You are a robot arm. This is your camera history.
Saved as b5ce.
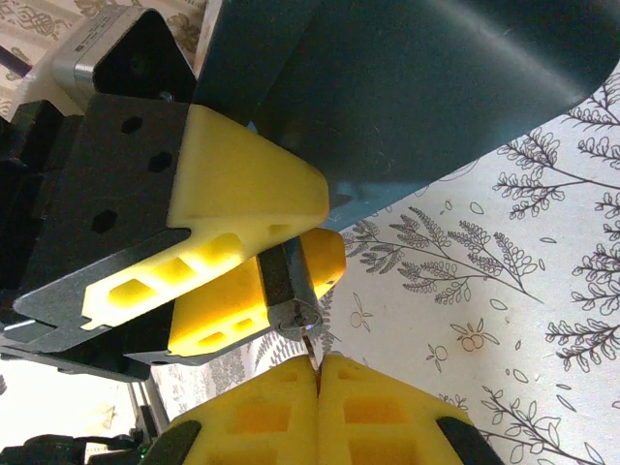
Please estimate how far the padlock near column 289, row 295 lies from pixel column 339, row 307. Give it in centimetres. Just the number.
12.0
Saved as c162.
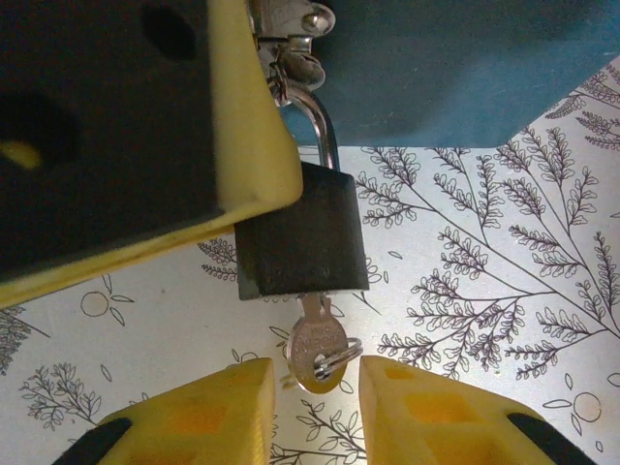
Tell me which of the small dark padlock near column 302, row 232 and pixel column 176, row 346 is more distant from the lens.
pixel column 176, row 346
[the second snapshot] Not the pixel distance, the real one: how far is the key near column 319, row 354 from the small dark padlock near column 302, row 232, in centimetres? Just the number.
2.8
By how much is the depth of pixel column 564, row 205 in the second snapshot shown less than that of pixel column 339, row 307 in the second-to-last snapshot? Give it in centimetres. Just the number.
7.2
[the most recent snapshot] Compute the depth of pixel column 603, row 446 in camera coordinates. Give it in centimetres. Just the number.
11.8
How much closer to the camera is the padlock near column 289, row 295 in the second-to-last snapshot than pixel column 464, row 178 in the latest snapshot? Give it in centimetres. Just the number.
4.4
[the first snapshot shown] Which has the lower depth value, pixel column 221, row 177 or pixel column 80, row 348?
pixel column 221, row 177
